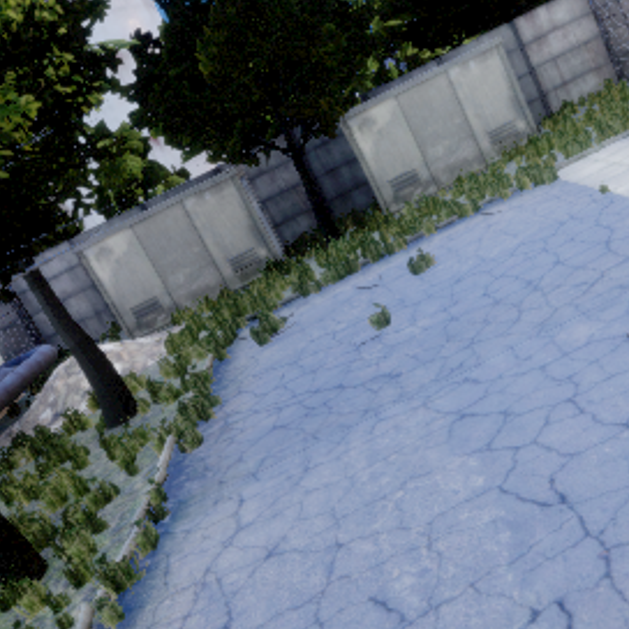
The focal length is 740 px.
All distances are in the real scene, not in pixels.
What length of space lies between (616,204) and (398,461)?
7.44 m

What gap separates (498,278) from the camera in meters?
12.4

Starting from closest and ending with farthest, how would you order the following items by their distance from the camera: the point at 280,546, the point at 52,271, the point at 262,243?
the point at 280,546 < the point at 262,243 < the point at 52,271

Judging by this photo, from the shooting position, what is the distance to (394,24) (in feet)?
105

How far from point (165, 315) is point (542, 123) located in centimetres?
1387

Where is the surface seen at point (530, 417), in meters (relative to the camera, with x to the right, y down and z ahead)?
(2.33, 1.08, 7.74)

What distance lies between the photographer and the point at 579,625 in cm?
497

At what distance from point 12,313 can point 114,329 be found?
12.2ft

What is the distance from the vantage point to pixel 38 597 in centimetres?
953

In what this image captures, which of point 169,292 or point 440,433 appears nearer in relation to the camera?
point 440,433

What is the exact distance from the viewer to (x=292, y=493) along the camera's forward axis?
29.4 ft

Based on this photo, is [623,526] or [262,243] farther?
[262,243]

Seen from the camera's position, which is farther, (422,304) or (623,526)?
(422,304)

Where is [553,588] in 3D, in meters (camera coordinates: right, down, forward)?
(1.78, 2.00, 5.39)

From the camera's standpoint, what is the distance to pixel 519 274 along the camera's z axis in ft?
39.7

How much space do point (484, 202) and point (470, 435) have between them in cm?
1116

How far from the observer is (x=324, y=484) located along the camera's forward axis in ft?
28.7

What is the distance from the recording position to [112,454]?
13.6 metres

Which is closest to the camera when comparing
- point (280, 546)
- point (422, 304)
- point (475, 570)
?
point (475, 570)

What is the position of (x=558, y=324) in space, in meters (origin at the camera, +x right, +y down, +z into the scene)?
(3.25, 0.12, 9.49)

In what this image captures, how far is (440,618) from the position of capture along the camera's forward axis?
575 cm

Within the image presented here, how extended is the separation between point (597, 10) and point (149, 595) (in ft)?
80.0

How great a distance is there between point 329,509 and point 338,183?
19.6m
